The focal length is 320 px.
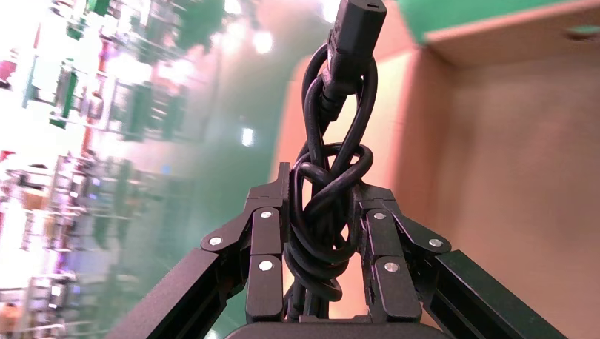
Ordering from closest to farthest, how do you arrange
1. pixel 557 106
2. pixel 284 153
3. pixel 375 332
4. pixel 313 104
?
pixel 375 332 → pixel 313 104 → pixel 557 106 → pixel 284 153

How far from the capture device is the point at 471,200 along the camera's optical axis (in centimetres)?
24.4

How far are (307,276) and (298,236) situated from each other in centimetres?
2.0

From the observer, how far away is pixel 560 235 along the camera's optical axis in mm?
201

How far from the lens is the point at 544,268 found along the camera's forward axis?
205 mm

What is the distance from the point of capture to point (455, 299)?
9.6 cm

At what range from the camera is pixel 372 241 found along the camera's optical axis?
0.350 feet

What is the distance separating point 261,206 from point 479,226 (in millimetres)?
188

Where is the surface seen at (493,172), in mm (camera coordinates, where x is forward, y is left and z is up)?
(234, -142, -2)

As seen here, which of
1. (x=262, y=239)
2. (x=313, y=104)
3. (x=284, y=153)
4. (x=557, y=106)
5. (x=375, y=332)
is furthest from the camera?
(x=284, y=153)

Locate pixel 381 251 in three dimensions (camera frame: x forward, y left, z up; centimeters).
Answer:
(10.3, -2.6, -2.6)

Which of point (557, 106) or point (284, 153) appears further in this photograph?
point (284, 153)

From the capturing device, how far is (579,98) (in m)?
0.202

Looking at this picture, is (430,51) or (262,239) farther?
(430,51)

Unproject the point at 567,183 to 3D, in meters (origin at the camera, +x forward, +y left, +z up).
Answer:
(0.202, -0.169, -0.009)

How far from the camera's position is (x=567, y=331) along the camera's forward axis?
0.194 metres

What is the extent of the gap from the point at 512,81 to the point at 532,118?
31 millimetres

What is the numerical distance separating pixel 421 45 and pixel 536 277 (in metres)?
0.181

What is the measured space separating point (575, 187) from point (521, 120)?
0.055 meters

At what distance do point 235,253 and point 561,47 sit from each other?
23.7cm

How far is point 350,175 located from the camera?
0.137m

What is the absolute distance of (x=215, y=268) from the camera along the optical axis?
0.100 m
